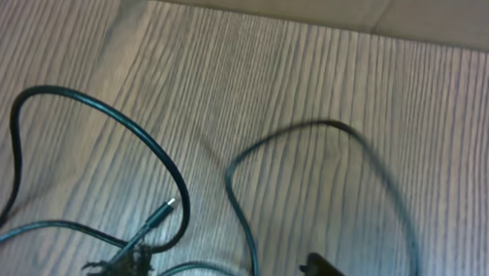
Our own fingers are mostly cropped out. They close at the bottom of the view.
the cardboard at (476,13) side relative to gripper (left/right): right
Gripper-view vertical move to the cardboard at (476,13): up
